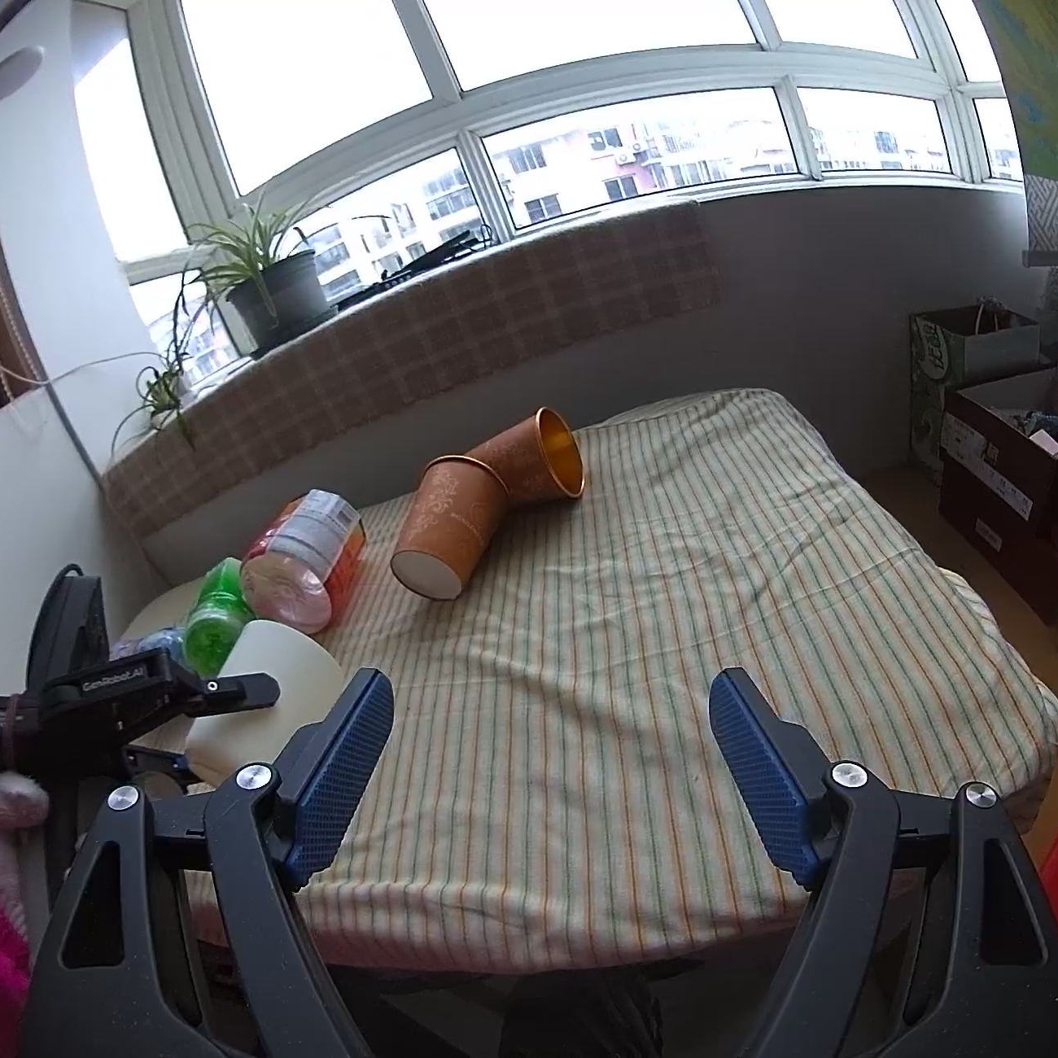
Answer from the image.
Measure the orange paper cup at (460,504) for me, longest side. I need it in cm. Answer: 10.1 cm
Camera distance of the green bottle (cm)? Answer: 31.0 cm
For my lab report, what is the width of the orange paper cup at (460,504) (cm)? Answer: 5.8 cm
The potted plant at (274,288) is how far from the camera (cm)? Answer: 53.8 cm
Range to the orange paper cup at (460,504) (cm)? Answer: 32.8 cm
